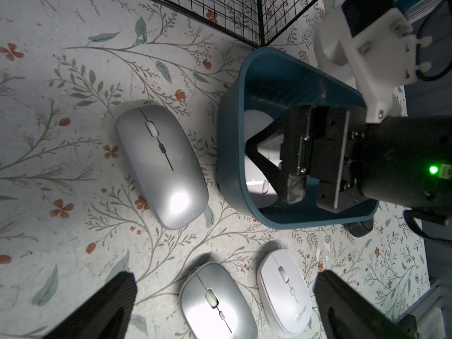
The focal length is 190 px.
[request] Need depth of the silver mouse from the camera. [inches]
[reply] roughly 6.5 inches
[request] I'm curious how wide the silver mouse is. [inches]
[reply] roughly 2.2 inches
